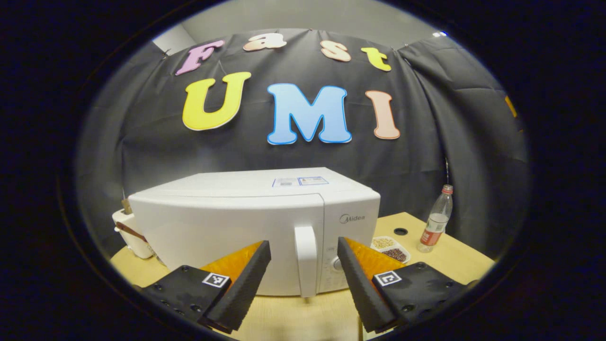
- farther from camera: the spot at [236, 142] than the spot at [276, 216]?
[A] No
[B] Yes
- [B] Yes
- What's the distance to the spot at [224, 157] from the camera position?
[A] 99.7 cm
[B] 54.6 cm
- [B] 54.6 cm
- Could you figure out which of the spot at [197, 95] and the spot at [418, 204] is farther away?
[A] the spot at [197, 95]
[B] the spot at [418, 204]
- [B] the spot at [418, 204]
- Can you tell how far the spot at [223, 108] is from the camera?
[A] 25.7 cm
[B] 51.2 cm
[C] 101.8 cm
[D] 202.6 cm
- [B] 51.2 cm
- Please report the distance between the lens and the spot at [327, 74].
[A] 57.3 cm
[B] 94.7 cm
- [A] 57.3 cm
